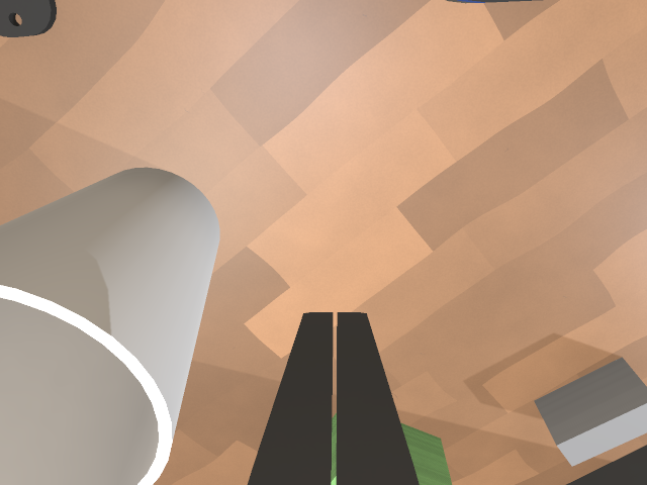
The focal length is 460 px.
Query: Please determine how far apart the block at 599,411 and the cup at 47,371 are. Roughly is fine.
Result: Roughly 233 millimeters in a straight line.
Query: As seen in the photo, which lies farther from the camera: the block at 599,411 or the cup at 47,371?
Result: The block is more distant.
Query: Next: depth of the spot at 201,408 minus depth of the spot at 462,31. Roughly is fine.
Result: The spot at 201,408 sits 85 millimeters further back.
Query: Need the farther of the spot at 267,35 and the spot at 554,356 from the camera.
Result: That's the spot at 554,356.
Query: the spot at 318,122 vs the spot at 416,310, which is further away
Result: It's the spot at 416,310.
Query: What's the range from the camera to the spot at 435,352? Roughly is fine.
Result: I'd say 225 millimeters.
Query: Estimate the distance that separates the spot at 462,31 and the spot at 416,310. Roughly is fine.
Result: I get 120 millimeters.
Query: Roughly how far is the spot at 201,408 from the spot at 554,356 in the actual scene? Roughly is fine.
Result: approx 184 millimeters
